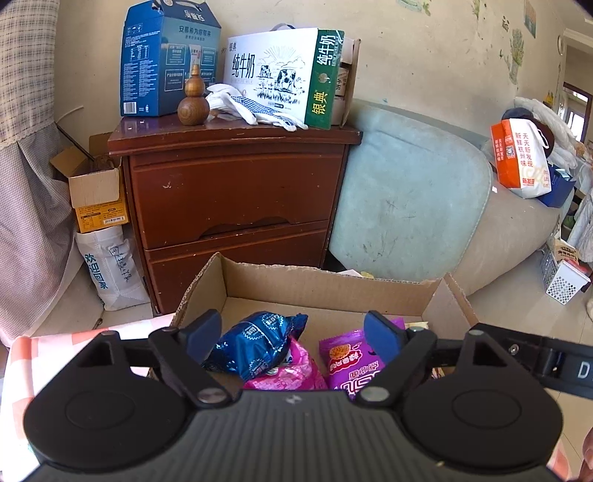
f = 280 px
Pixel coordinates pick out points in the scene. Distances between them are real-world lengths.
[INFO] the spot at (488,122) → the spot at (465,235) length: 152.9 cm.
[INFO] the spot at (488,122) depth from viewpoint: 128.8 cm.
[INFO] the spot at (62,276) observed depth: 46.3 cm.
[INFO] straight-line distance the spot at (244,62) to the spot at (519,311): 130.2 cm.
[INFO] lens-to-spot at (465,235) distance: 39.0 cm.
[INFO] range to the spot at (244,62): 54.9 cm.
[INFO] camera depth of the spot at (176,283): 54.8 cm.
